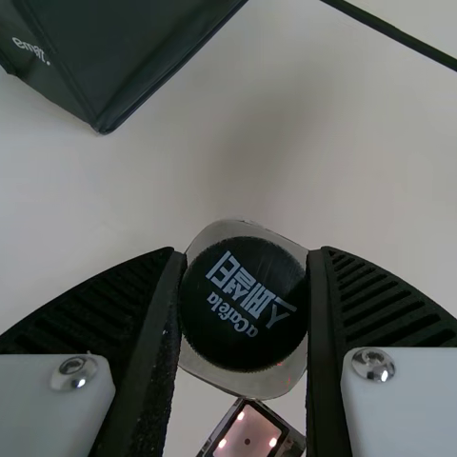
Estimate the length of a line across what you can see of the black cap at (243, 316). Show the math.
Actual size ~ 3.9 cm
Endpoints: (243, 237), (243, 370)
Apparent size = 370 - 237 = 133 px
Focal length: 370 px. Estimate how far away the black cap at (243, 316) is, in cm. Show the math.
Distance from the camera = focal length * actual size / apparent size = 370 * 3.9 / 133 = 10.8 cm
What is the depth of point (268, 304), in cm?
10.8
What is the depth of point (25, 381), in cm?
6.4
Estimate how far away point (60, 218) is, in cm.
31.8
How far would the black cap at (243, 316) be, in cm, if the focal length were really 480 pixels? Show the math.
Distance from the camera = focal length * actual size / apparent size = 480 * 3.9 / 133 = 14.1 cm
